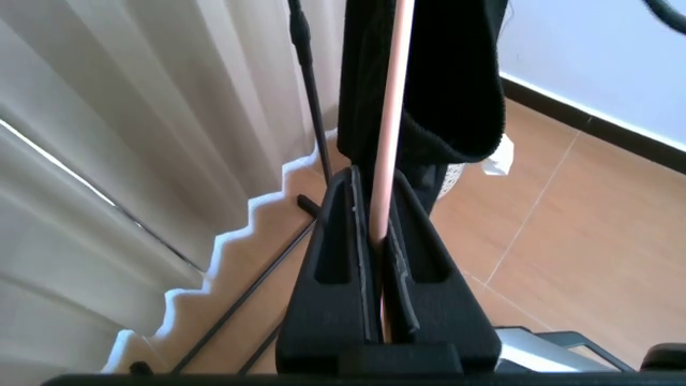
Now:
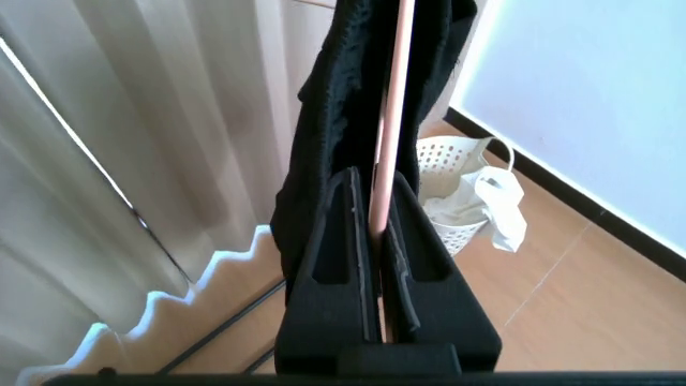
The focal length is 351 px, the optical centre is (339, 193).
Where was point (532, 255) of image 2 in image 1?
[525, 174]
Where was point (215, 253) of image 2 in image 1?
[217, 238]
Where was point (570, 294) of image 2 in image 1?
[569, 205]
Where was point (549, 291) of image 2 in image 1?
[548, 206]
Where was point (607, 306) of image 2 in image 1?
[606, 208]
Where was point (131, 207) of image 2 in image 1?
[125, 213]
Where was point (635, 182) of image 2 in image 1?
[617, 81]
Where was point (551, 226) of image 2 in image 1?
[541, 144]
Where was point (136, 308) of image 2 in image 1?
[157, 309]
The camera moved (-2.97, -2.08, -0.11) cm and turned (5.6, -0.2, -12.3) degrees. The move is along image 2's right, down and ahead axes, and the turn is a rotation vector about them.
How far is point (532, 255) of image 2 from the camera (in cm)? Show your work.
Match in image 1: (525, 174)
Lens distortion: small
Corrected for the turn = (525, 174) rotated by (-5.6, 0.2, 12.3) degrees = (524, 249)
Disparity in x = 524 - 532 = -8 px, too small to triangulate
Depth by eye: about 134.8 cm
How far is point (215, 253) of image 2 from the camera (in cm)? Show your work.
Match in image 1: (217, 238)
Lens distortion: small
Corrected for the turn = (217, 238) rotated by (-5.6, 0.2, 12.3) degrees = (206, 246)
Disparity in x = 206 - 215 = -9 px, too small to triangulate
Depth by eye: about 119.9 cm
